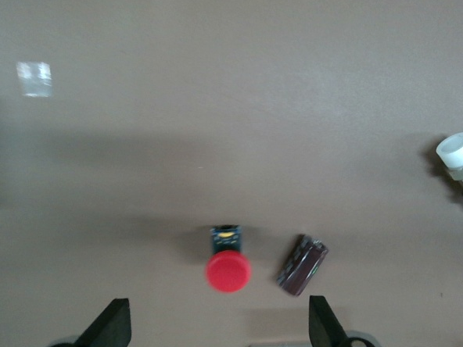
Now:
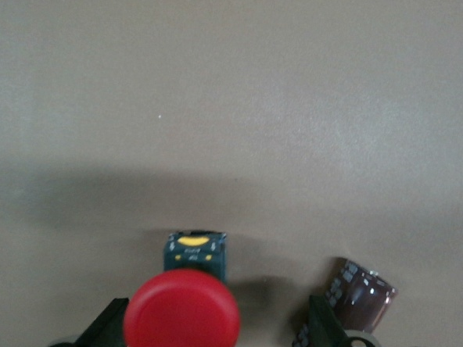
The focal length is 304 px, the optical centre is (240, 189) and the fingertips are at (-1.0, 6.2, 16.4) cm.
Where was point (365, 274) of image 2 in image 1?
[312, 243]
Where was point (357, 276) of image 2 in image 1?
[308, 244]
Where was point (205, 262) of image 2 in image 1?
[232, 244]
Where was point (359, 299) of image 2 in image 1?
[307, 256]
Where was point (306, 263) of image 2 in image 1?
[282, 238]
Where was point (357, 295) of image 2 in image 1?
[306, 254]
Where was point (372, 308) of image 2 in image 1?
[314, 260]
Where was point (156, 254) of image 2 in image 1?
[205, 239]
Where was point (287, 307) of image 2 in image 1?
[272, 262]
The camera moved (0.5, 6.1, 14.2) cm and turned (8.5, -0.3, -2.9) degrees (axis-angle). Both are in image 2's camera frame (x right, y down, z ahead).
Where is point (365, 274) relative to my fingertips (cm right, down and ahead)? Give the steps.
In image 1: (312, 243)
Lens distortion: small
Without the rotation = (312, 243) rotated by (-8.5, 0.3, 2.9) degrees = (312, 295)
Shift in x = 312 − 365 = -53 px
Pixels from centre = 312 − 240 = 72 px
Depth = (focal length × move right − pixels from centre × move ahead) ÷ shift = (304 × 0.5 − 72 × 14.2) ÷ (-53) = (152 − 1022.4) ÷ (-53) = -870.4 ÷ (-53) = 16.4 cm
Right of the camera = (x − centre x) × depth ÷ focal length = (365 − 240) × 16.4 ÷ 304 = 6.7 cm
Down from the camera = (y − centre y) × depth ÷ focal length = (274 − 189) × 16.4 ÷ 304 = 4.6 cm
Offset = (right, down, depth) − fingertips = (6.7, 4.6, 16.4) − (-1.0, 6.2, 16.4) = (7.7, -1.6, 0.0) cm
Would the fingertips close on that exact spot? no
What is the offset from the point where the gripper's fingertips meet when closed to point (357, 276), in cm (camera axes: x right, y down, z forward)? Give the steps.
In image 1: (308, 244)
Lens distortion: small
Without the rotation = (308, 244) rotated by (-8.5, 0.3, 2.9) degrees = (308, 296)
Shift in x = 308 − 357 = -49 px
Pixels from centre = 308 − 240 = 68 px
Depth = (focal length × move right − pixels from centre × move ahead) ÷ shift = (304 × 0.5 − 68 × 14.2) ÷ (-49) = (152 − 965.6) ÷ (-49) = -813.6 ÷ (-49) = 16.6 cm
Right of the camera = (x − centre x) × depth ÷ focal length = (357 − 240) × 16.6 ÷ 304 = 6.4 cm
Down from the camera = (y − centre y) × depth ÷ focal length = (276 − 189) × 16.6 ÷ 304 = 4.8 cm
Offset = (right, down, depth) − fingertips = (6.4, 4.8, 16.6) − (-1.0, 6.2, 16.4) = (7.4, -1.4, 0.2) cm
Would the fingertips close on that exact spot? no
